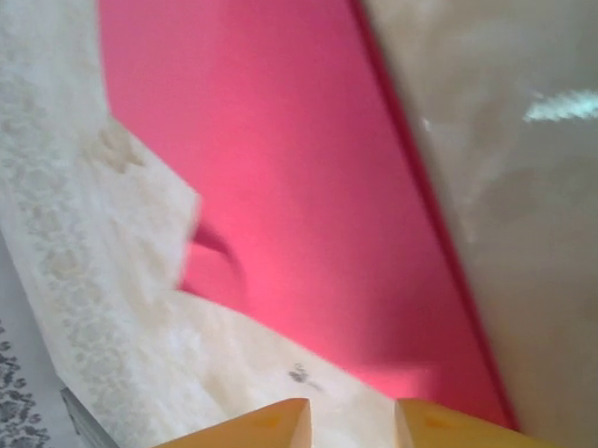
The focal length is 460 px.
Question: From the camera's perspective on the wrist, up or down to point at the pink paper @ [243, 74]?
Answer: up

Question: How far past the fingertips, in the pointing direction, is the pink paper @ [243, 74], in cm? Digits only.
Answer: 5.0

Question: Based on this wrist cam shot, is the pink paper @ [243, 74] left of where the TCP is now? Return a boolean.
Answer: true

